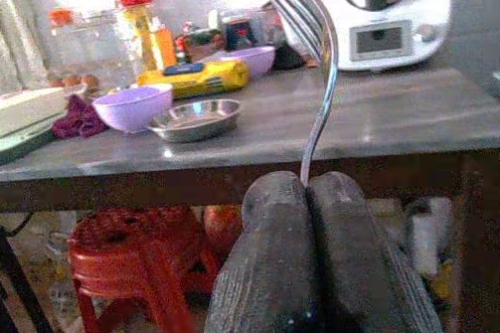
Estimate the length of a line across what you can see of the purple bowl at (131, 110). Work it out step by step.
Real size ≈ 12.3 cm
Edges: (99, 115), (171, 105)
Size in the image = √((171 − 99)² + (115 − 105)²) = 73 px
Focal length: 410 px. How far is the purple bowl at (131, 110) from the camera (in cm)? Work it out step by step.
Distance from the camera = focal length × real size ÷ size in the image = 410 × 12.3 ÷ 73 = 69.1 cm
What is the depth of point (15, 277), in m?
1.177
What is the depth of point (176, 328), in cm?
90.8
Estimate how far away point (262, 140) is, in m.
0.572
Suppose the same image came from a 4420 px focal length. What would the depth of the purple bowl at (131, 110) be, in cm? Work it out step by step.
Distance from the camera = focal length × real size ÷ size in the image = 4420 × 12.3 ÷ 73 = 744.7 cm
